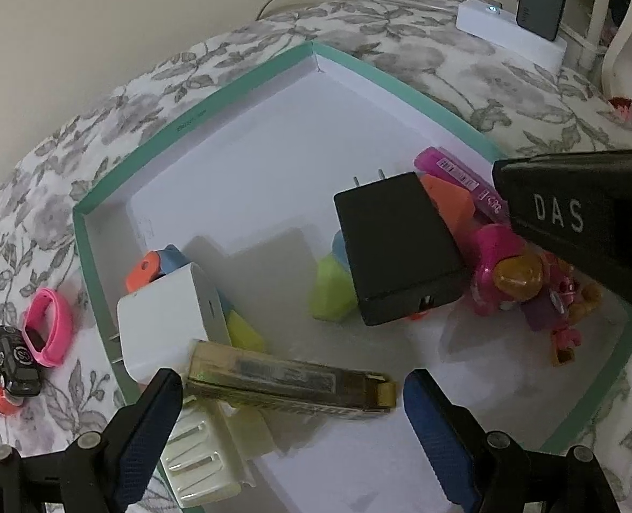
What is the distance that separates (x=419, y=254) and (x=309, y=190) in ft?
0.326

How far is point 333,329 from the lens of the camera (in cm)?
15.6

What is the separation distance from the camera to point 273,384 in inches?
3.98

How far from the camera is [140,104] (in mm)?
289

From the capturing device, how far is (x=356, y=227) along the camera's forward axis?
0.409ft

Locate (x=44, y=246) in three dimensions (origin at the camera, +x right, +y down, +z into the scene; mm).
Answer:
(-251, -16, 233)

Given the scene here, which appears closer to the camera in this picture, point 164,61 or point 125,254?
point 125,254

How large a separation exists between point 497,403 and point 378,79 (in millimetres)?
204

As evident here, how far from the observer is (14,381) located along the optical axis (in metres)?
0.146

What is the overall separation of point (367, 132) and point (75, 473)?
224 mm

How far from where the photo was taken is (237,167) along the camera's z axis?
0.699ft

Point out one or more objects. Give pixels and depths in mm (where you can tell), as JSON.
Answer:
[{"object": "floral cloth", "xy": [23, 217], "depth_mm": 265}, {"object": "white charger", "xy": [166, 322], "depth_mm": 119}, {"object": "black charger", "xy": [400, 250], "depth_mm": 114}, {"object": "teal-rimmed box", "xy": [405, 83]}]

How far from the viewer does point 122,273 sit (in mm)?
194

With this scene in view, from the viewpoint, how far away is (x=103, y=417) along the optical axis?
0.512ft

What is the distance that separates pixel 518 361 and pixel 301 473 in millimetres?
116

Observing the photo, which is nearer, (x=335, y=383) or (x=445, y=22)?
(x=335, y=383)

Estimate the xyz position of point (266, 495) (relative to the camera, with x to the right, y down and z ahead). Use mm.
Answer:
(-22, 112, 125)
